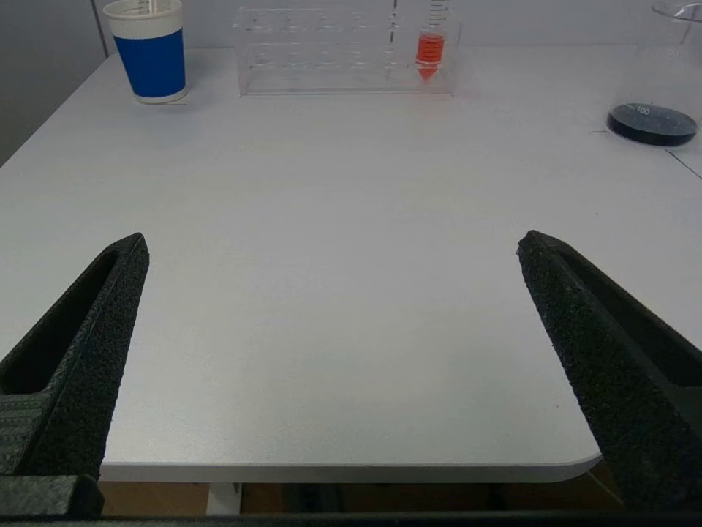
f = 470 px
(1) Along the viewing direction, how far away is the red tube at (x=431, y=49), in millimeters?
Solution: The depth is 499 millimeters.
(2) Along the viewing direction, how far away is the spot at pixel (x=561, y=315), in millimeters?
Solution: The depth is 109 millimeters.
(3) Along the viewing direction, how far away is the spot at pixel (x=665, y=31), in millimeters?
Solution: The depth is 402 millimeters.
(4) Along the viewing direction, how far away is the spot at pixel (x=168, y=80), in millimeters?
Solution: The depth is 478 millimeters.
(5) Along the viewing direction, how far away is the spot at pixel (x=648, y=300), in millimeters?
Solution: The depth is 298 millimeters.
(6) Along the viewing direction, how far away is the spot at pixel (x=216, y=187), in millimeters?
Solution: The depth is 372 millimeters.
